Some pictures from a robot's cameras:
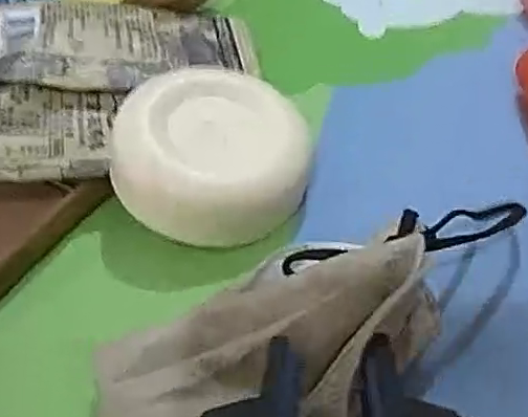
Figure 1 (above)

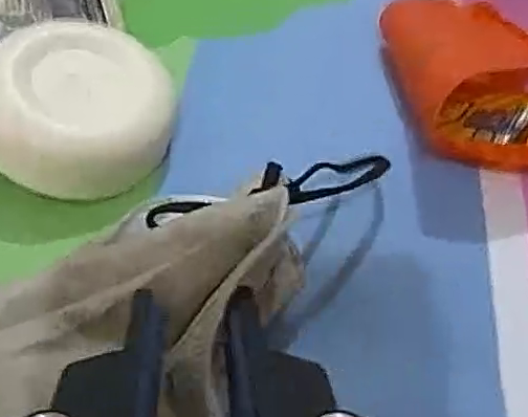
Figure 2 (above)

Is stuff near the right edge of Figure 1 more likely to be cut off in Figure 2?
No
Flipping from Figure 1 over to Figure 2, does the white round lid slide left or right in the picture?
Left
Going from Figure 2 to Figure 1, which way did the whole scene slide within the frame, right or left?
Right
